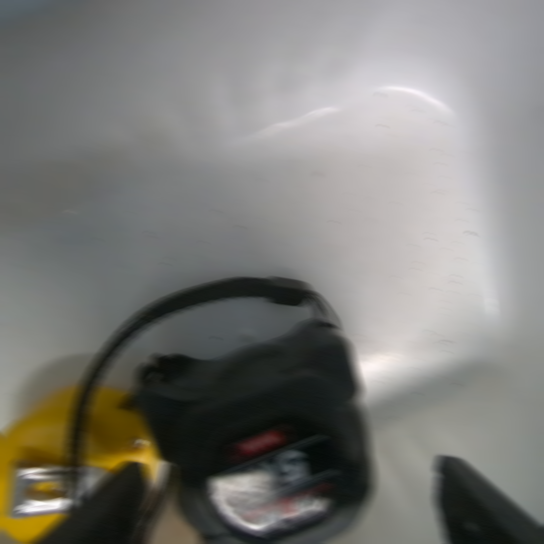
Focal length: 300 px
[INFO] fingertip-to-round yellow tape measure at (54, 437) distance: 3.2 inches
